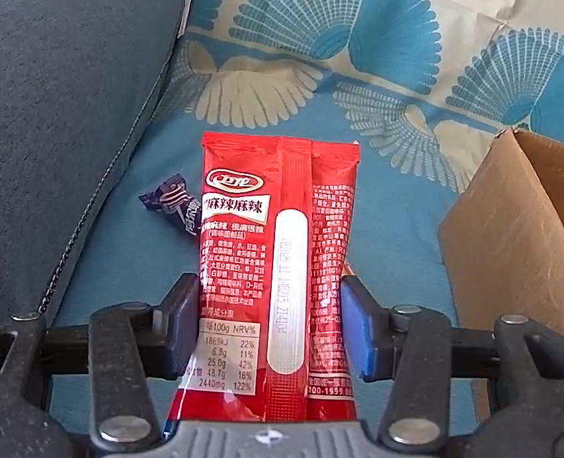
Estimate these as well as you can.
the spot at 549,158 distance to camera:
40.3 centimeters
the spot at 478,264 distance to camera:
37.9 centimeters
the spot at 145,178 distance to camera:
41.2 centimeters
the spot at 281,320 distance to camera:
14.1 centimeters
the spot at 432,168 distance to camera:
54.7 centimeters
